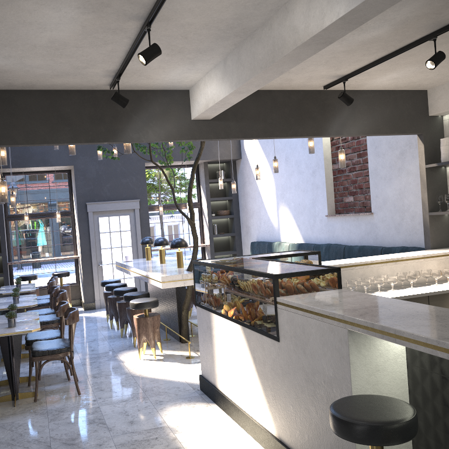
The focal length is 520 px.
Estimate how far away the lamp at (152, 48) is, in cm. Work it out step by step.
Edge pixels: (147, 28), (160, 54)
Physical span: about 19.0 cm
Span in pixels = sqrt((160 - 147)^2 + (54 - 28)^2) = 29 px
Depth = focal length * physical span / span in pixels = 520 * 19.0 / 29 = 340.7 cm
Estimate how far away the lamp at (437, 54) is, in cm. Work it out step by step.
Edge pixels: (436, 38), (427, 67)
Physical span: about 23.6 cm
Span in pixels = sqrt((436 - 427)^2 + (67 - 38)^2) = 30 px
Depth = focal length * physical span / span in pixels = 520 * 23.6 / 30 = 409.1 cm
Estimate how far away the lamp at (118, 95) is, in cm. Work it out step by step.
Edge pixels: (117, 81), (128, 103)
Physical span: about 21.0 cm
Span in pixels = sqrt((128 - 117)^2 + (103 - 81)^2) = 25 px
Depth = focal length * physical span / span in pixels = 520 * 21.0 / 25 = 436.8 cm
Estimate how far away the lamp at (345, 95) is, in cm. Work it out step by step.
Edge pixels: (343, 81), (352, 102)
Physical span: about 23.3 cm
Span in pixels = sqrt((352 - 343)^2 + (102 - 81)^2) = 23 px
Depth = focal length * physical span / span in pixels = 520 * 23.3 / 23 = 526.8 cm
